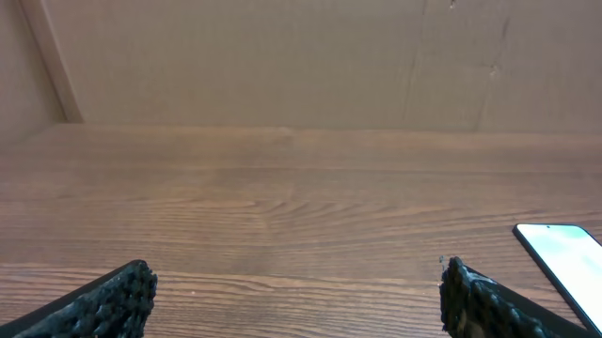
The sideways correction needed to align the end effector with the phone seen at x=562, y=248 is 27.9 centimeters to the right.
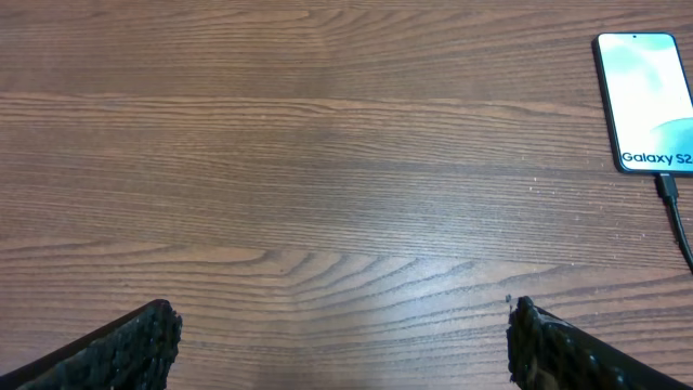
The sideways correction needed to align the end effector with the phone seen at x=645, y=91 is 29.5 centimeters to the right.
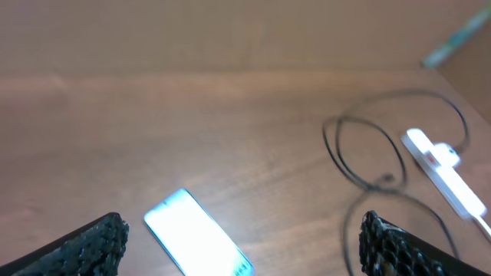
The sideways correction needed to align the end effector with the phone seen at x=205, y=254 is 5.7 centimeters to the left.
